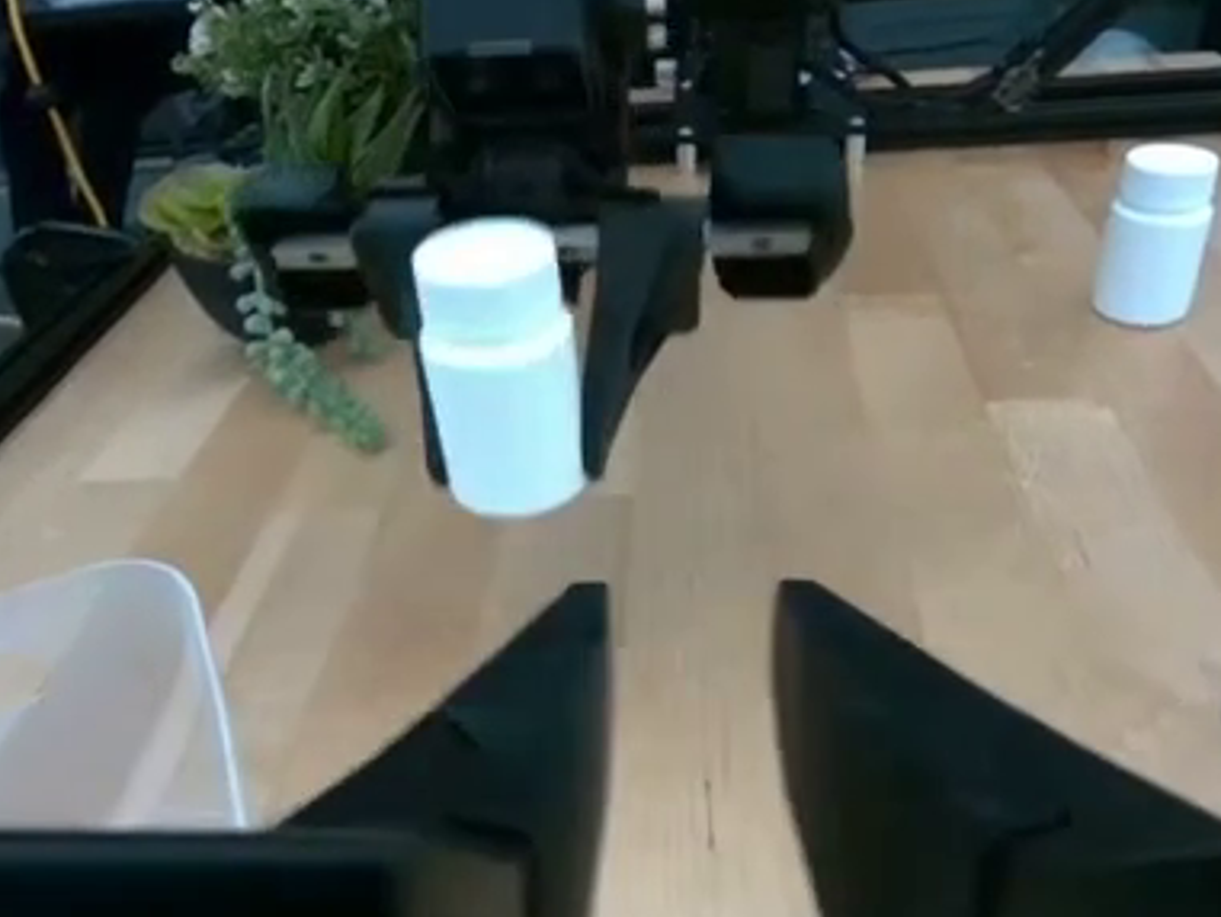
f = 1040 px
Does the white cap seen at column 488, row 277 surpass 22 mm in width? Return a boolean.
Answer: true
